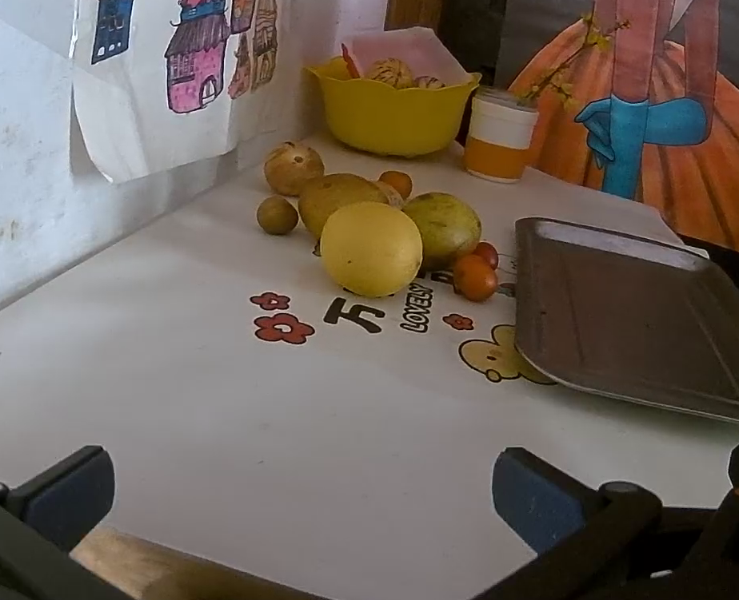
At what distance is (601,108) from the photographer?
3.178ft

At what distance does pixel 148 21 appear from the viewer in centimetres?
32.8

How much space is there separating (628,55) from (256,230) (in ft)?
2.727

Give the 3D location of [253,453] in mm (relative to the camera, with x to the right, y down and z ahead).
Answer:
(-43, 58, 214)

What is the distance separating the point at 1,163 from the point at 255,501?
0.203 meters

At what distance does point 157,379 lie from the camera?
0.241m

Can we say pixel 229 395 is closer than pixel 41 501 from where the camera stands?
No

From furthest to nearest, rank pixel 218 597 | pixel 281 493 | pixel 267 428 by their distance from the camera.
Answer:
pixel 267 428
pixel 281 493
pixel 218 597

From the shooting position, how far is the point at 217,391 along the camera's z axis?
0.244 metres

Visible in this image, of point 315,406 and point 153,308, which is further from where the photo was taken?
point 153,308

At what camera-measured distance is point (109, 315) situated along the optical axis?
0.914ft

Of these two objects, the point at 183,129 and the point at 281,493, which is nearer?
the point at 281,493

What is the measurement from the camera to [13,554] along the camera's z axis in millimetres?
65

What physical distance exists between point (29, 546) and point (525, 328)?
11.40 inches

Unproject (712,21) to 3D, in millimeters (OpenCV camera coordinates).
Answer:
(633, -497, 854)

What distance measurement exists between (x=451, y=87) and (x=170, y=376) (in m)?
0.516

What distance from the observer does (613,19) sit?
2.947ft

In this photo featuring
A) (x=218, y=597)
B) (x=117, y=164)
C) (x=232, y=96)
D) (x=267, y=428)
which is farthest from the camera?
(x=232, y=96)

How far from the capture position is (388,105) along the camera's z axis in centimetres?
64.4

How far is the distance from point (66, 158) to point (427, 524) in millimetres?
266

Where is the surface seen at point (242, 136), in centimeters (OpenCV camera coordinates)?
(-11.5, -15.2, 52.6)

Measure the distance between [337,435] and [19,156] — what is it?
0.684ft

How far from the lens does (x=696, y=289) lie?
478 millimetres
